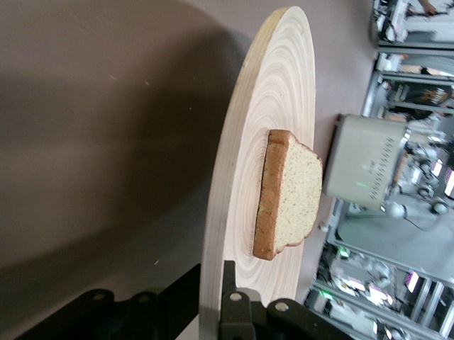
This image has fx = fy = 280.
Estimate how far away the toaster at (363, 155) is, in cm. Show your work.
Real size ~ 23.8 cm
Endpoints: (352, 201), (373, 118)
Apparent size = sqrt((373 - 352)**2 + (201 - 118)**2) = 86 px
Distance = focal length * real size / apparent size = 280 * 23.8 / 86 = 77.5 cm
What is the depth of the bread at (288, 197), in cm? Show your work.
Real size ~ 10.0 cm
Endpoints: (281, 251), (297, 141)
Apparent size = sqrt((297 - 281)**2 + (251 - 141)**2) = 111 px
Distance = focal length * real size / apparent size = 280 * 10.0 / 111 = 25.2 cm
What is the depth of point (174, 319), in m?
0.10
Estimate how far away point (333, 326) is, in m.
0.10
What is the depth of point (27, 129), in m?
0.12
